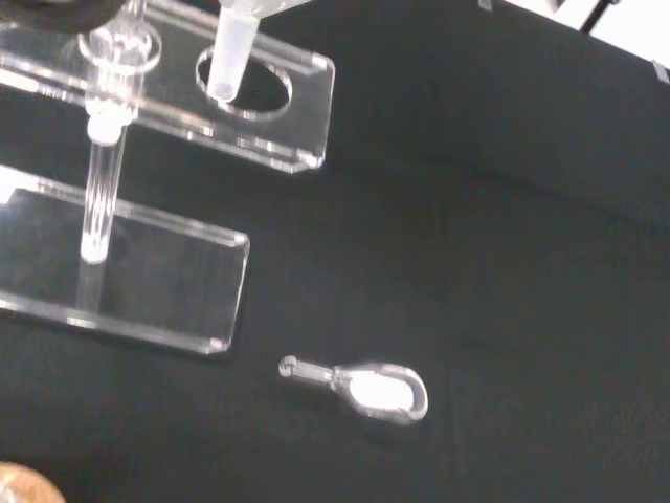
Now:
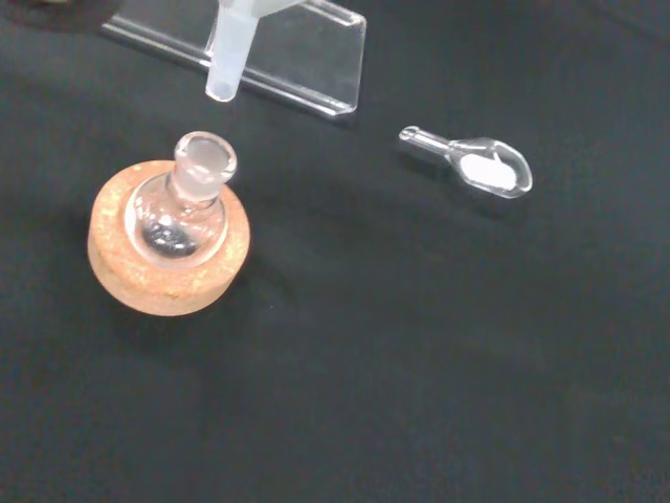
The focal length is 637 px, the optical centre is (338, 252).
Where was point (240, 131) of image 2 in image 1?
[95, 394]
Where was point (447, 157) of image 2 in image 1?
[333, 387]
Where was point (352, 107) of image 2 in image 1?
[227, 342]
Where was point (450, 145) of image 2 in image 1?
[334, 372]
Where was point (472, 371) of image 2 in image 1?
out of view
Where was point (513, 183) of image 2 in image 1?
[407, 405]
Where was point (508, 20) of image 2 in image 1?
[409, 211]
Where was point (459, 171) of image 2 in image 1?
[347, 401]
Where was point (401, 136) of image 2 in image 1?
[281, 370]
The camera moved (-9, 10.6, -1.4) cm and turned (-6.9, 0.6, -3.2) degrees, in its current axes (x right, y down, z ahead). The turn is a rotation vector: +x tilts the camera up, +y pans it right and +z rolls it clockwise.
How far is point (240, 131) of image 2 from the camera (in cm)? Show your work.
In image 1: (95, 394)
Lens distortion: small
Without the rotation = (95, 394) rotated by (6.9, -0.6, 3.2) degrees = (86, 302)
Shift in y = 302 - 131 = 171 px
Pixels from centre = 302 - 252 = 50 px
Depth = (focal length · move down - pixels from centre · move ahead) / shift = (637 · 10.6 - 50 · (-1.4)) / 171 = (6752.2 - (-70)) / 171 = 6822.2 / 171 = 39.9 cm
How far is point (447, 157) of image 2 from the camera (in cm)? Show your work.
In image 1: (333, 387)
Lens distortion: small
Without the rotation = (333, 387) rotated by (6.9, -0.6, 3.2) degrees = (321, 308)
Shift in y = 308 - 157 = 151 px
Pixels from centre = 308 - 252 = 56 px
Depth = (focal length · move down - pixels from centre · move ahead) / shift = (637 · 10.6 - 56 · (-1.4)) / 151 = (6752.2 - (-78.4)) / 151 = 6830.6 / 151 = 45.2 cm
